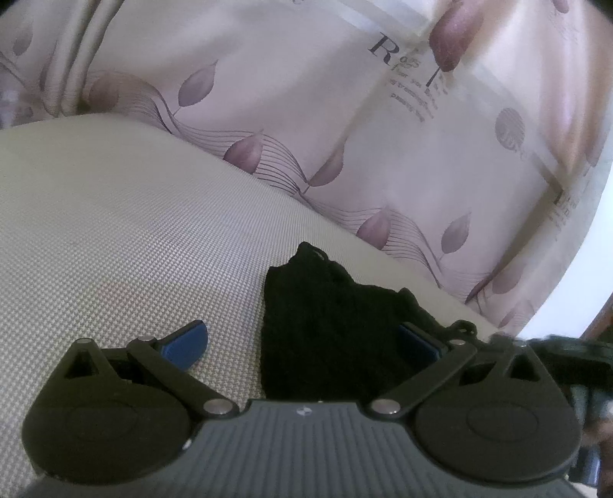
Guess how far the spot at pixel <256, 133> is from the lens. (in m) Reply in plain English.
The camera sees the spot at pixel <256, 133> at a depth of 0.416 m.
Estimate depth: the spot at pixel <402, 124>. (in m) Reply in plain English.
The spot at pixel <402, 124> sits 0.376 m from the camera.
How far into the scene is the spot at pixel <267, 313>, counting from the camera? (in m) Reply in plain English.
The estimated depth of the spot at pixel <267, 313> from the camera is 0.196 m.
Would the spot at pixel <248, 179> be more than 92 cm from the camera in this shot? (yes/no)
No.
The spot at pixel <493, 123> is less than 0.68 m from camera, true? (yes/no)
Yes.
